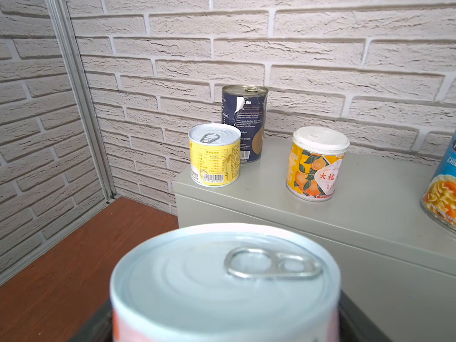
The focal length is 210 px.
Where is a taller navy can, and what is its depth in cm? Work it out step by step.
Position in the image: (243, 98)
Endpoints: (221, 121), (264, 125)
Apparent span = √((264 - 221)² + (125 - 121)²) = 43 px
Actual span ≈ 6.8 cm
Depth = focal length × actual span / apparent span = 210 × 6.8 / 43 = 33.2 cm
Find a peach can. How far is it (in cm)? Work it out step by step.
Position in the image: (319, 144)
Endpoints: (301, 198), (325, 128)
Apparent span = √((325 - 301)² + (198 - 128)²) = 74 px
Actual span ≈ 9.2 cm
Depth = focal length × actual span / apparent span = 210 × 9.2 / 74 = 26.1 cm
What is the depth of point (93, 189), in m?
0.823
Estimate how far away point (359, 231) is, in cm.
22.8
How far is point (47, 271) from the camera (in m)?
0.567
